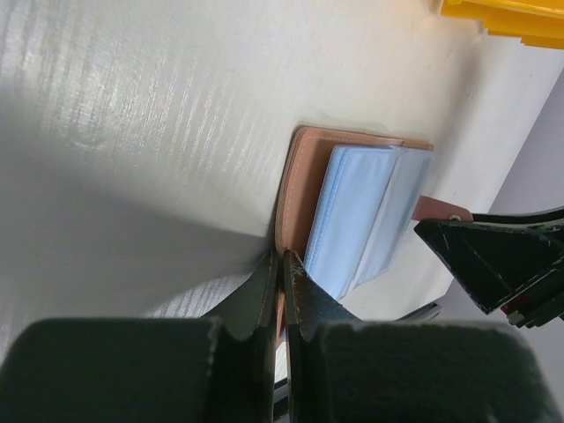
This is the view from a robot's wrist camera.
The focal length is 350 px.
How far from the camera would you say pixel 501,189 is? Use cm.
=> 71.4 centimeters
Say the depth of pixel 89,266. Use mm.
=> 89 millimeters
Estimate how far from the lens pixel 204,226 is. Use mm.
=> 114 millimeters
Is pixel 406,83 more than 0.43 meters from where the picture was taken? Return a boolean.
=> false
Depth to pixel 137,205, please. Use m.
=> 0.093 meters
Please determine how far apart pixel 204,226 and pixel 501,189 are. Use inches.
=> 30.3 inches
